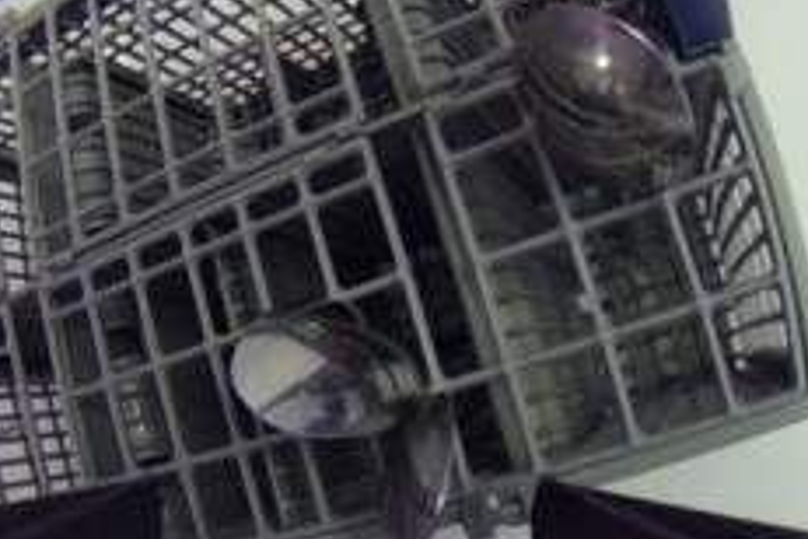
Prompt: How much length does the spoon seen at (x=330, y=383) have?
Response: 33 mm

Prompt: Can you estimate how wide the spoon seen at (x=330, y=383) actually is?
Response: 19 mm

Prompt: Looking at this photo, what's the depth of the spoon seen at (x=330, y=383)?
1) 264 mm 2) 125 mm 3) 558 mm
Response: 2)

